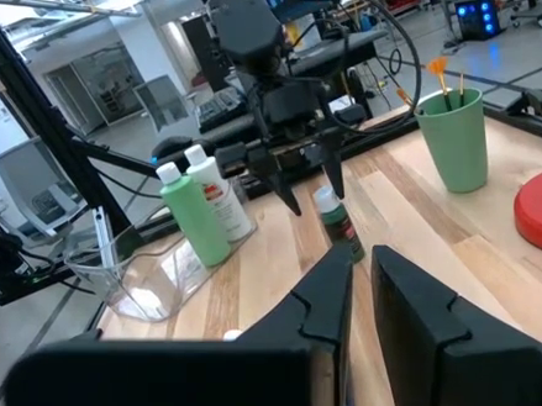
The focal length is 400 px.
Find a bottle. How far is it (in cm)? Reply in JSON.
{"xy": [180, 191], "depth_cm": 56.5}
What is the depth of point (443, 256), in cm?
45.1
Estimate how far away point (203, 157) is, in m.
0.61
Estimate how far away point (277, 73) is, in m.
0.45
